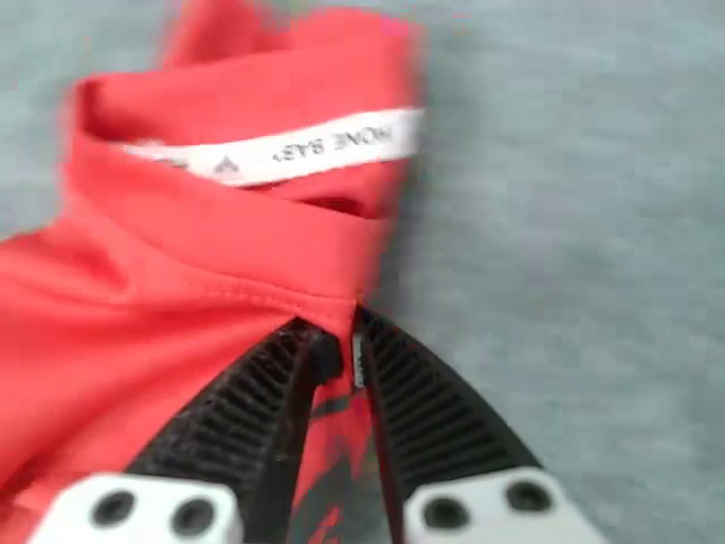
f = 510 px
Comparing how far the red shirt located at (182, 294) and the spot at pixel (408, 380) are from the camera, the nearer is the spot at pixel (408, 380).
